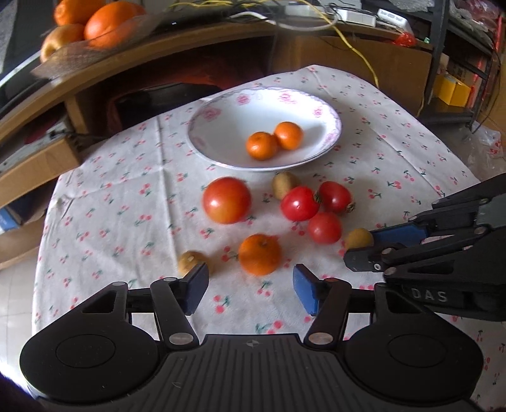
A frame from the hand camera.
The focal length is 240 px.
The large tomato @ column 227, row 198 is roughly 4.1 cm across.
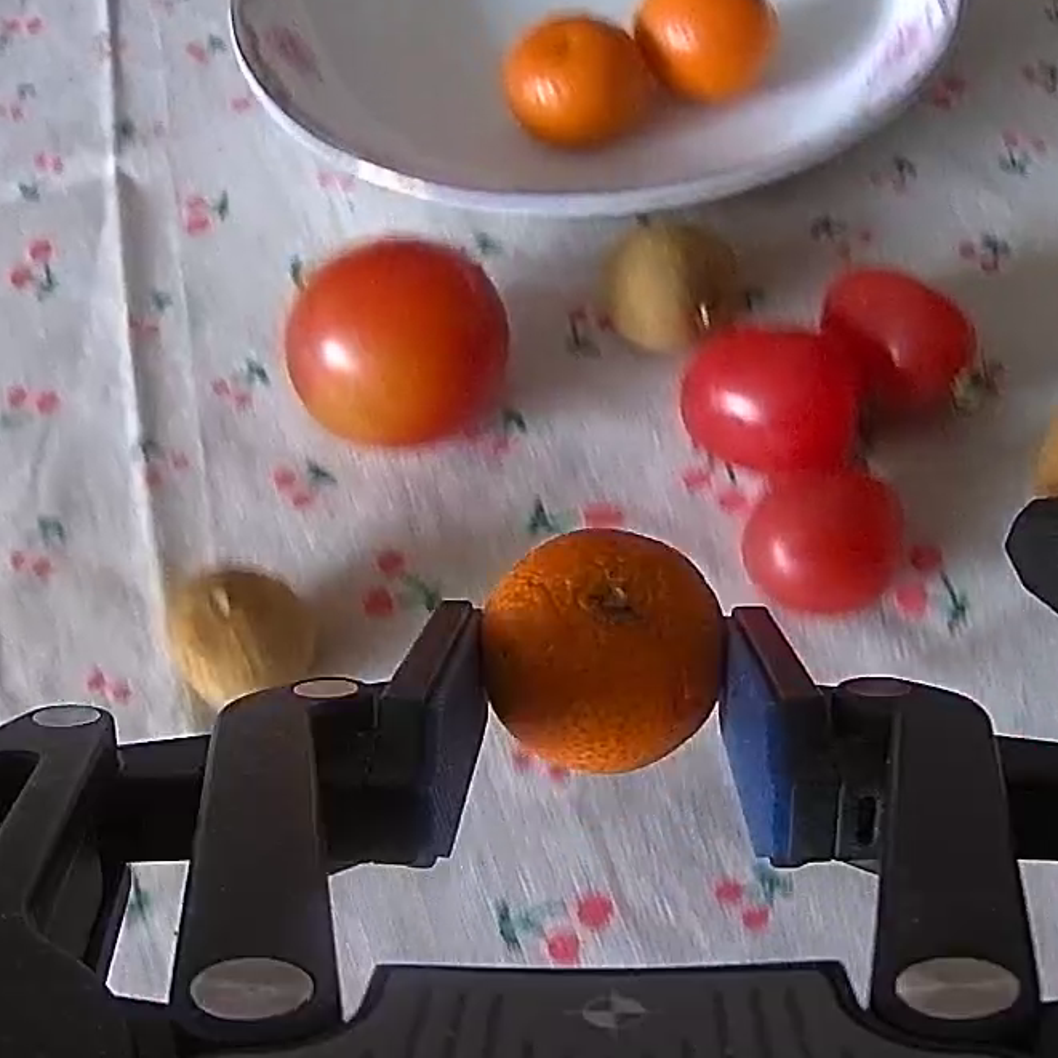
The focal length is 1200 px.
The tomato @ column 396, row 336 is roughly 4.3 cm across.
